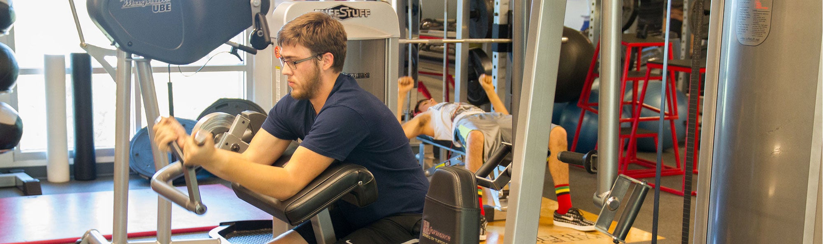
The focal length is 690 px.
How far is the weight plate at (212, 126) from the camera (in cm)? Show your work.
Edge pixels: (196, 139), (235, 116)
Real size ≈ 14.2 cm
Size in pixels = sqrt((235 - 196)^2 + (139 - 116)^2) = 45 px
Depth = focal length * real size / size in pixels = 690 * 14.2 / 45 = 217.7 cm
